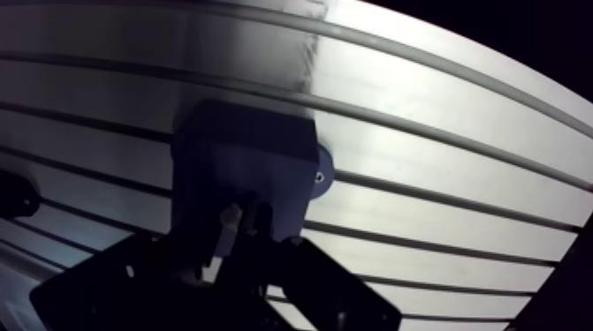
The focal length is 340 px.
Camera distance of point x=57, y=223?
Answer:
29 cm
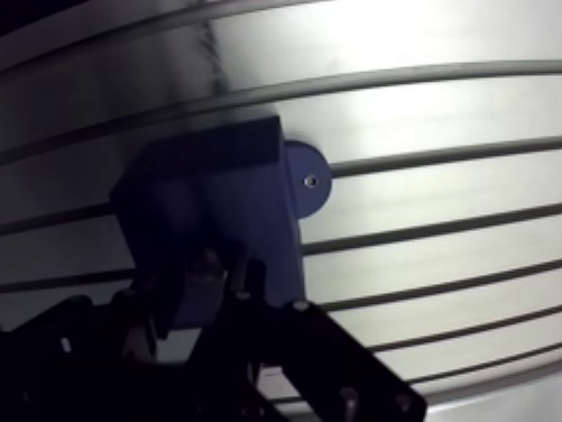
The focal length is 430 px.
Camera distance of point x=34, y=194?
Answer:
25 cm
